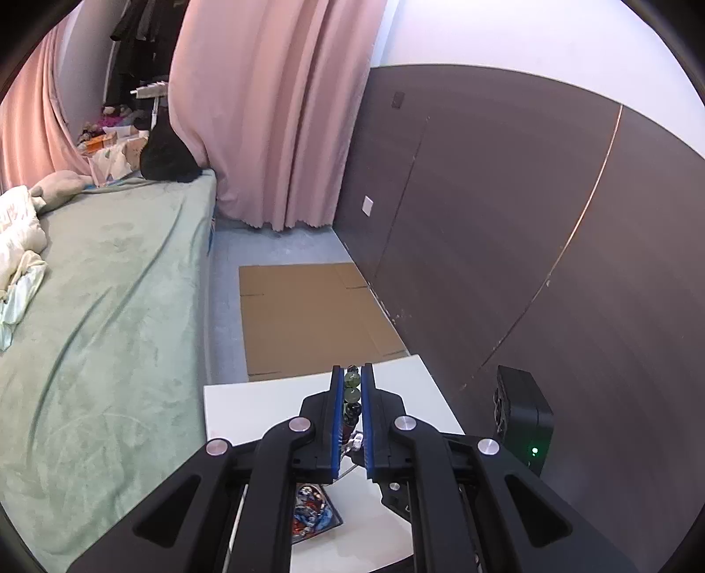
estimated depth of pixel (517,156) ... 23.8 inches
more distant: pixel (418,211) or the dark wall panel at (507,247) ... pixel (418,211)
straight-line distance the dark wall panel at (507,247) to pixel (433,95) ... 28.4 inches
pixel (455,239) or pixel (398,356) nearer camera ... pixel (455,239)
closest between pixel (160,153) and pixel (433,95) ... pixel (433,95)
pixel (444,374) depth from viewpoint ... 39.2 inches
